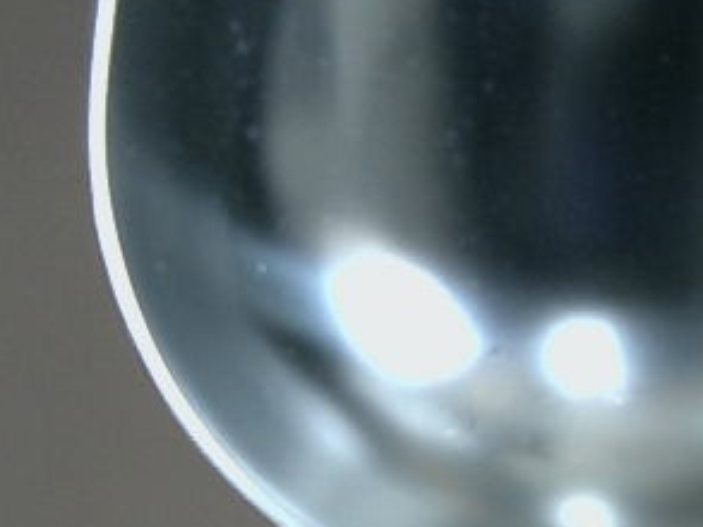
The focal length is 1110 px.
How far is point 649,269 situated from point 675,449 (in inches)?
1.00

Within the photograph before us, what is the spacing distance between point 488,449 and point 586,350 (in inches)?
0.77

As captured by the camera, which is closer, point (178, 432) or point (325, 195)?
point (325, 195)

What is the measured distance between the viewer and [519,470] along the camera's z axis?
0.15 m

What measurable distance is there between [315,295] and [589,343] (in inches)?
1.53

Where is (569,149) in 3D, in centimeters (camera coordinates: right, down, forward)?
(3.0, -1.6, 15.4)

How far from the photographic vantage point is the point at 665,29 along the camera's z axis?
153 mm

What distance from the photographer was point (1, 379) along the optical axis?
13.27 inches

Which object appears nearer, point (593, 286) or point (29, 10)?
point (593, 286)

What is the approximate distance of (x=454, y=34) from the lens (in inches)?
6.17

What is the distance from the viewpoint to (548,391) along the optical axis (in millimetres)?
153

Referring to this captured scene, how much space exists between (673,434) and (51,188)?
227 millimetres

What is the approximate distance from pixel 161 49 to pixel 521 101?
49mm

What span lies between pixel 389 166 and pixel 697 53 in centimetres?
4.6

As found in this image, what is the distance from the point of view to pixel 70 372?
0.33 m

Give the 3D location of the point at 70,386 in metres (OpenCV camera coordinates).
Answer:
(-0.081, 0.036, 0.333)

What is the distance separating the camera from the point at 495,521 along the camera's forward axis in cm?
14.6

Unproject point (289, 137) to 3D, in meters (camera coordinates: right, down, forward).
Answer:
(-0.008, -0.017, 0.158)

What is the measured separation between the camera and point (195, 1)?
0.16 metres

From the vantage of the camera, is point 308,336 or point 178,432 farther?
point 178,432

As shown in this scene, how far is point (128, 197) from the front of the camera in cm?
15.5
